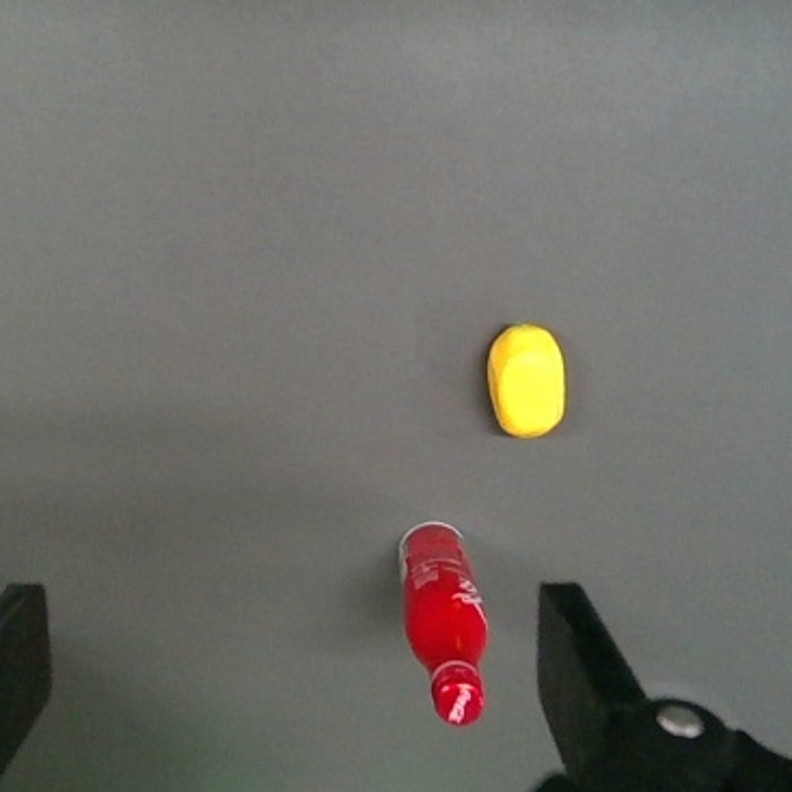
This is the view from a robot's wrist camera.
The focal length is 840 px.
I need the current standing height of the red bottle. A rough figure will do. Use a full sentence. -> The red bottle rises 19 centimeters from the table.
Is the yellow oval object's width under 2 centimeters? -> Nope.
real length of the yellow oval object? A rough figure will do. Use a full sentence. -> End to end, the yellow oval object spans about 8 centimeters.
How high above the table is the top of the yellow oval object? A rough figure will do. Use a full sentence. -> The top of the yellow oval object is 4 centimeters above the table.
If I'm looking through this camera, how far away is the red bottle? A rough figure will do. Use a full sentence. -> The camera sees the red bottle at a depth of 50 centimeters.
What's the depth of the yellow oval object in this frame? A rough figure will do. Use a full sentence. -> The depth of the yellow oval object is 57 centimeters.
